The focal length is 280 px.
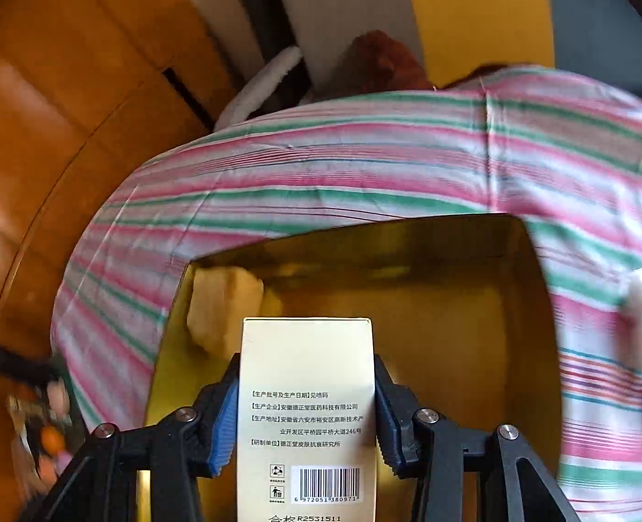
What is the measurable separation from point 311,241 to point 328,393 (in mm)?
126

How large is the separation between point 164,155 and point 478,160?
0.637 metres

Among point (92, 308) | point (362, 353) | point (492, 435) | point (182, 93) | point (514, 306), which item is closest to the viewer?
point (492, 435)

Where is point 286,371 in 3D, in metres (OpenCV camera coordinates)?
(-0.013, 0.043, 0.104)

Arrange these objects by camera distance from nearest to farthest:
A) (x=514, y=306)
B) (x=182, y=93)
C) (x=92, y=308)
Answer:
(x=514, y=306) → (x=92, y=308) → (x=182, y=93)

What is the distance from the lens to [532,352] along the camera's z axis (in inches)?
5.30

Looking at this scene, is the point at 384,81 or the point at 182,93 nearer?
the point at 384,81

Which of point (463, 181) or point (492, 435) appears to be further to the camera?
point (463, 181)

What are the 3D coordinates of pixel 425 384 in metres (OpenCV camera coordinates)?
(0.071, 0.081, 0.167)

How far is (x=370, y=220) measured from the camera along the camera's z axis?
0.824ft

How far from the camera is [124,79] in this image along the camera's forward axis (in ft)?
2.139

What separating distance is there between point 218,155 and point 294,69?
602 millimetres

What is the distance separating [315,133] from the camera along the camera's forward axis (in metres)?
0.352

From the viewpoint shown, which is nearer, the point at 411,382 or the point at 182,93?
the point at 411,382

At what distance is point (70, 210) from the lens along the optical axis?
59.6 cm

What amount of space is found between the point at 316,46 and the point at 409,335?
887 millimetres

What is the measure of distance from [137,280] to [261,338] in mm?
348

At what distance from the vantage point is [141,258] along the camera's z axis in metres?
0.380

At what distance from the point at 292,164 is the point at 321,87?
661 millimetres

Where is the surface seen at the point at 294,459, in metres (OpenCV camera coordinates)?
(-0.009, 0.072, 0.084)

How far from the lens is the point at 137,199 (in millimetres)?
511

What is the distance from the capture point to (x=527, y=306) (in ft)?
0.491

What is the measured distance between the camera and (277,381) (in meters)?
0.101
